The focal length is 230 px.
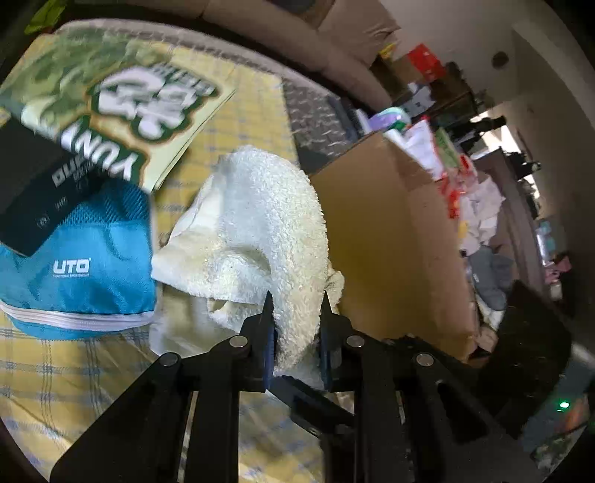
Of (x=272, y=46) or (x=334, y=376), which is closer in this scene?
(x=334, y=376)

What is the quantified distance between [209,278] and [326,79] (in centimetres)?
118.2

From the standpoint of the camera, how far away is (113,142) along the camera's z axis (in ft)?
0.277

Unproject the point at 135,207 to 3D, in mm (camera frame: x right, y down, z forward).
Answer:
(-129, -26, 150)

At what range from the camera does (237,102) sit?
30.4 centimetres

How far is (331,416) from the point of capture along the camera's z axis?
3.19 inches

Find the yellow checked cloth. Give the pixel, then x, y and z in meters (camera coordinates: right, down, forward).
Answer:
(242,119), at (-0.079, -0.178, 0.298)

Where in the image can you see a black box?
(37,186)

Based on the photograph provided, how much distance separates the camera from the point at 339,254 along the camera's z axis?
0.294m

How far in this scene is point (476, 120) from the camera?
2.078 m

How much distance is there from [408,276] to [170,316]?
226 mm

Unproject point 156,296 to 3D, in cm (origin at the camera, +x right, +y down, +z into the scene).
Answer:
(-10.4, 4.1, 14.4)

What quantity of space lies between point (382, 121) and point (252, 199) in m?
0.675

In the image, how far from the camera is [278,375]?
97 millimetres

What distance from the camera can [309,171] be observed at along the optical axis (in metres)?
0.365

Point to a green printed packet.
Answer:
[123, 104]

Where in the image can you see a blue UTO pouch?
(74, 268)

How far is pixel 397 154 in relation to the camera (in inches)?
11.91

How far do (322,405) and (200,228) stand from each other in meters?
0.137

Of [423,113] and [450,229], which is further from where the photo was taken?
[423,113]

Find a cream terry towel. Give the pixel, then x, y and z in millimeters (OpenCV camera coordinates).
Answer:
[260,223], at (-18, -9, 116)

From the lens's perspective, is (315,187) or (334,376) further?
(315,187)
